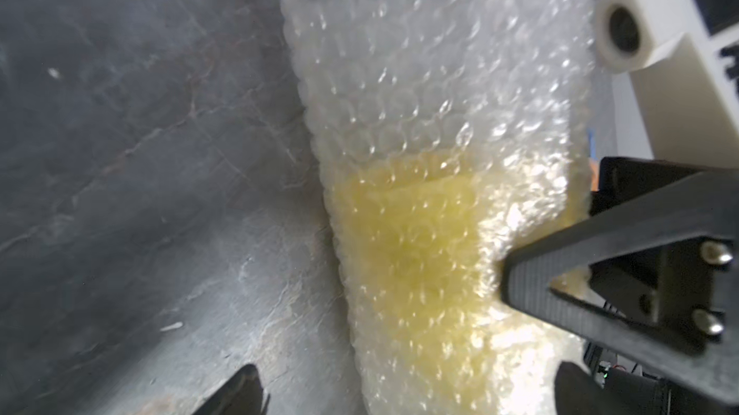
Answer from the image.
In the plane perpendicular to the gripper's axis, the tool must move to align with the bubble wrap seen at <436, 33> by 0.3 in right and 3.0 in up.
